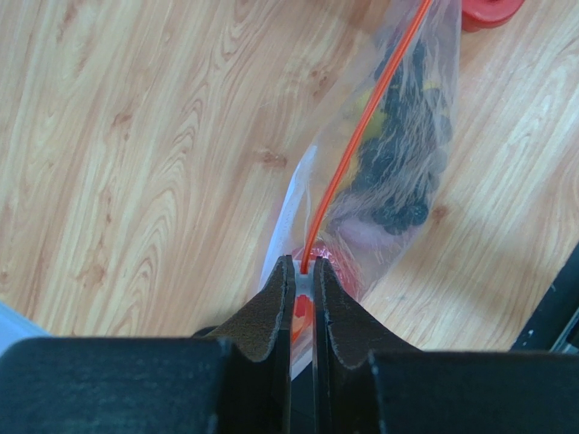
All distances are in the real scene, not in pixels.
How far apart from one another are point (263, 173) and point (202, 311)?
169 mm

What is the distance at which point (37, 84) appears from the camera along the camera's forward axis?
0.47 m

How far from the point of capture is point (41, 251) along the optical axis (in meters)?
0.49

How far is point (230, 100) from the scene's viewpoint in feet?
1.32

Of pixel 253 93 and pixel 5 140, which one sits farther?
pixel 5 140

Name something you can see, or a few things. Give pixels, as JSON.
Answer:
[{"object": "zipper", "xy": [360, 135]}]

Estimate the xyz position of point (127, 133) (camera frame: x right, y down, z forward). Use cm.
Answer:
(-17.8, -9.2, 44.1)

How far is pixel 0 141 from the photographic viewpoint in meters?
0.49

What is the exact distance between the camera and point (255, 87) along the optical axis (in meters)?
0.39

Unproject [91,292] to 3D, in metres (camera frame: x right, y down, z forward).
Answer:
(-0.237, 0.091, 0.479)

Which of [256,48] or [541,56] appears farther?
[256,48]

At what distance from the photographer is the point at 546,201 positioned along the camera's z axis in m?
0.33

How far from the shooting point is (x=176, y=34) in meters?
0.41

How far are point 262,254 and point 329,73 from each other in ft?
0.63

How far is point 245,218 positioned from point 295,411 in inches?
7.87

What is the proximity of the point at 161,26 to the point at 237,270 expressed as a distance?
10.59 inches

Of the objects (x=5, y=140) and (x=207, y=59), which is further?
(x=5, y=140)

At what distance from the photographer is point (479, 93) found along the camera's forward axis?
33.7 cm
